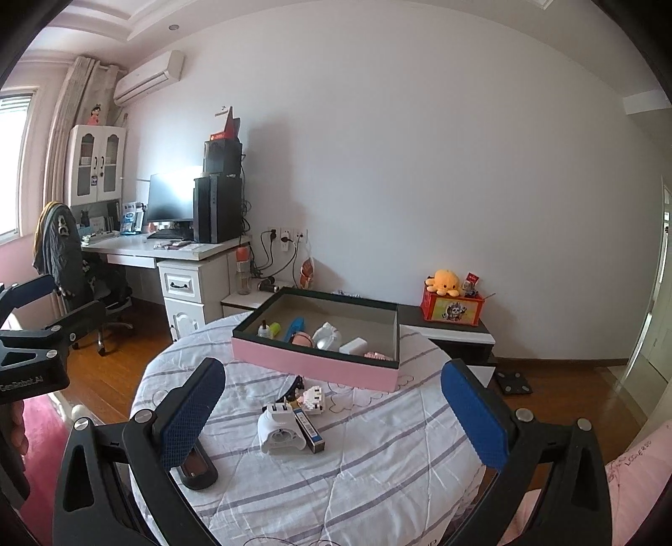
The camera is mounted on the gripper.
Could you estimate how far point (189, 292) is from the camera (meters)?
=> approx. 1.141m
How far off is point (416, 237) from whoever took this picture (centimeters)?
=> approx. 139.6cm
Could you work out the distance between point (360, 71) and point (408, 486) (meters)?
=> approx. 1.779m
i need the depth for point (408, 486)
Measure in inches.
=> approx. 8.3in
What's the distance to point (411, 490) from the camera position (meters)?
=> approx. 0.207m
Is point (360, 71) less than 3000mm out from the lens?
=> yes
